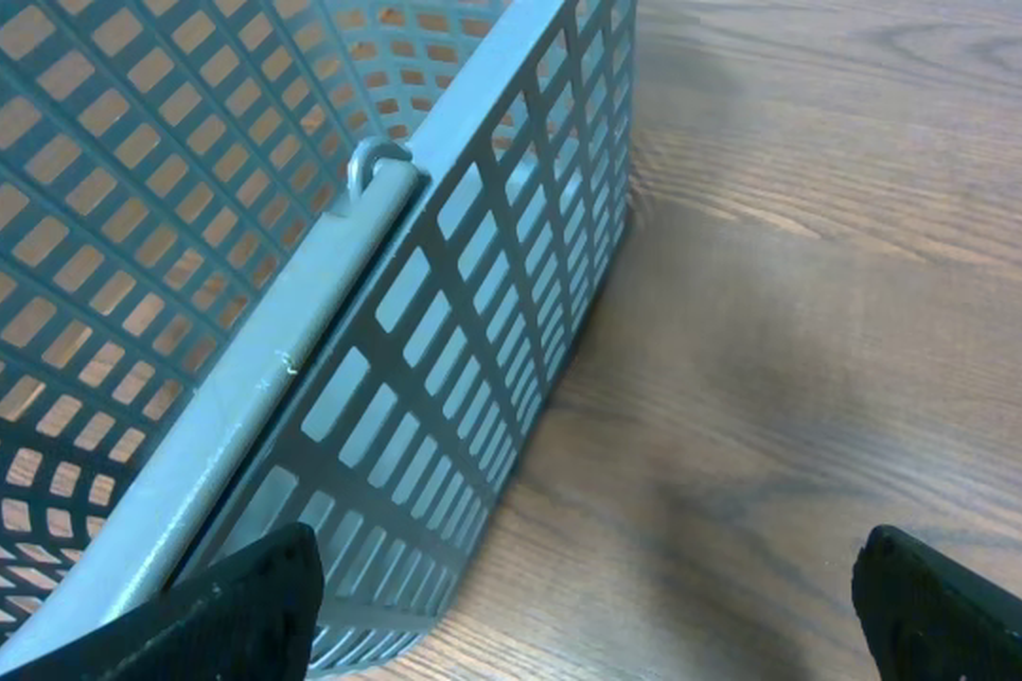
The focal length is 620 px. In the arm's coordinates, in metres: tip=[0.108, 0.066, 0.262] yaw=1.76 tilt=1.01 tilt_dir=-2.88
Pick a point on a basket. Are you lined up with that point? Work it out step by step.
Basket: pixel (303, 182)
Spot straight below the gripper: (639, 669)
Gap right in the image ≈ -0.231 m
Gap up in the image ≈ 0.311 m
Image right, in the arm's axes = (cos(yaw), sin(yaw)) = (cos(1.76), sin(1.76)) = (-0.188, 0.982)
Image up, in the arm's axes = (-sin(yaw), cos(yaw)) = (-0.982, -0.188)
Move = gap right × image right + gap up × image up = -0.231 × (-0.188, 0.982) + 0.311 × (-0.982, -0.188) = (-0.262, -0.285) m
Goal = tip + move = (0.108, 0.066) + (-0.262, -0.285) = (-0.154, -0.219) m
Distance to move = √((-0.262)² + (-0.285)²) = 0.387 m
Lined up (within 0.02 m)? 0.387 ≥ 0.02, so no
